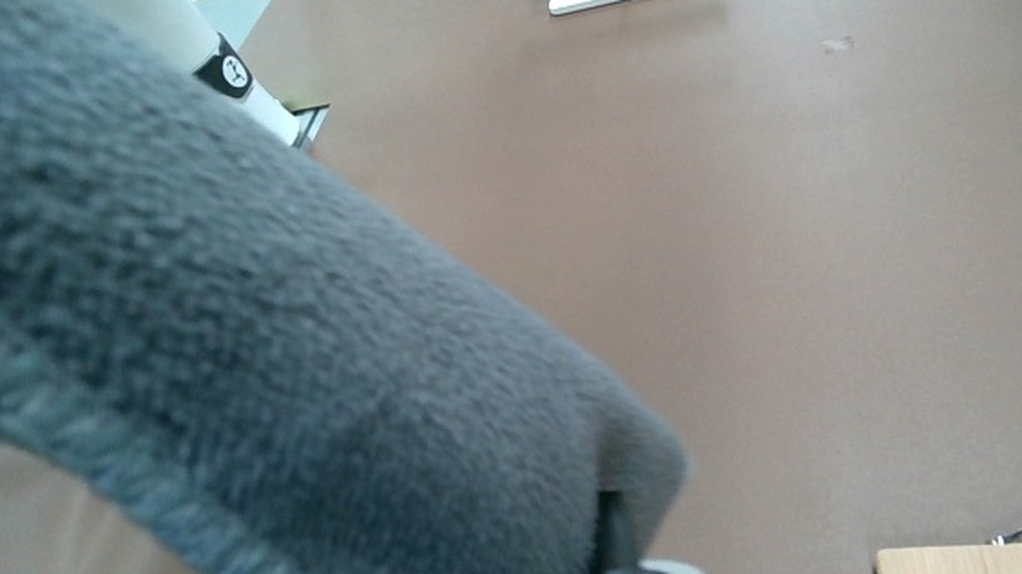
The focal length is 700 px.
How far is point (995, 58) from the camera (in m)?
0.64
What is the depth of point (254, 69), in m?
1.10
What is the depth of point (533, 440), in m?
0.12
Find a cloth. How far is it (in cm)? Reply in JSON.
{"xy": [283, 393], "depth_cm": 9.5}
